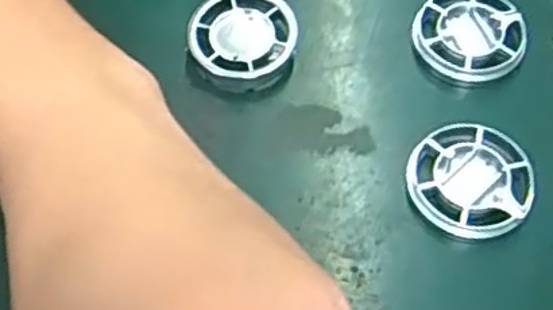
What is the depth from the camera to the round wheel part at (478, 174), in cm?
27.6
